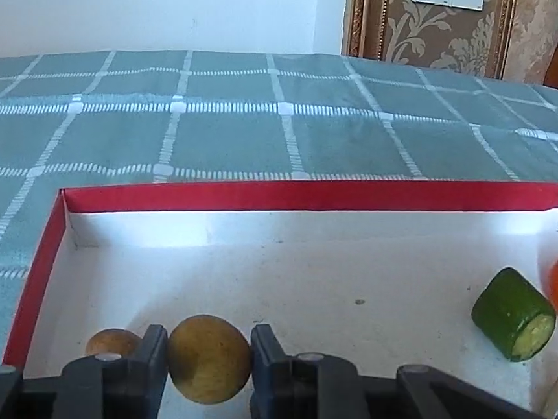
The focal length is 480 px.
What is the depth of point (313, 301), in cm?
21.2
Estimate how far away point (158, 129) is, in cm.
36.3
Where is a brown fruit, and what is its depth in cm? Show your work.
Pixel: (209, 353)
Edge pixels: (209, 315), (209, 404)
Size in pixels = 404 - 315 = 89 px
Physical size ≈ 2.7 cm
Depth = focal length * physical size / size in pixels = 480 * 2.7 / 89 = 14.6 cm
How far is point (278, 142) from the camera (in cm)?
35.2
